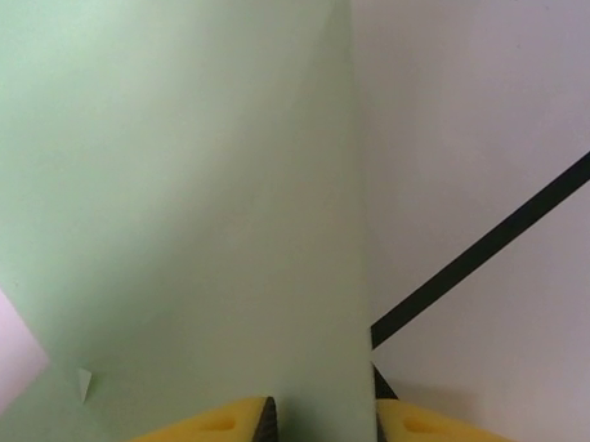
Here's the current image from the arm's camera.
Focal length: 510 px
The z-distance from the camera to pixel (313, 327) is 106mm.
The estimated depth of pixel (114, 436) from the camera is 124mm.
From where the picture was taken, pixel (188, 170) is about 124mm away.
Seen from the camera, pixel (390, 77) lies at a depth of 108mm.
In this photo, of pixel (152, 266) and pixel (5, 214), the one closer to the camera is pixel (152, 266).
The direct distance between pixel (152, 266) and pixel (188, 170) works out to 25mm.
A string stretched from pixel (5, 214) to pixel (313, 327) would measure 103mm.
